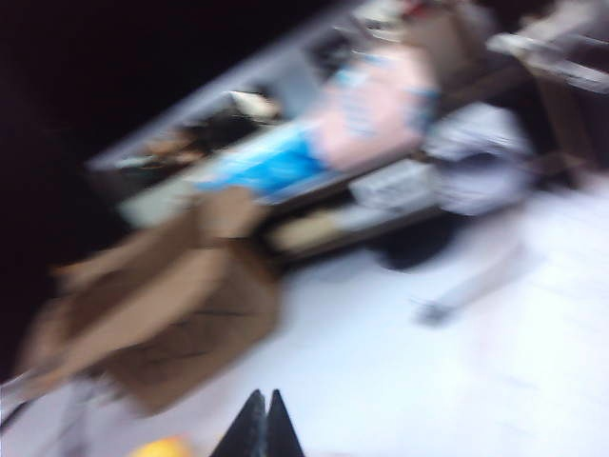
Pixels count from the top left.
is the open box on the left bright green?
no, the open box on the left is brown.
What distance separates the point at (x=247, y=383) from the point at (x=209, y=32)? Use centimeters. Reply in plain English.
Best guess: 40.2 centimetres.
Depth reading at the point at (x=148, y=93)? Use centimeters. Reply in plain English.
Somewhere near 57.3 centimetres.
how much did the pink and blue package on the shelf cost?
i can't tell what it cost from a photo.
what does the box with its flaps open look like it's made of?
cardboard, by the look of it
From where this photo was taken, how far away is the paper box at (x=163, y=315)? Use centimeters. Reply in plain English.
Its depth is about 37.5 centimetres.
How far is the point at (x=226, y=311) away from the paper box at (x=163, y=315)? Use centimeters. Reply in plain English.
It's about 9.7 centimetres.
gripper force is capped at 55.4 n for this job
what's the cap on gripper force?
55.4 n
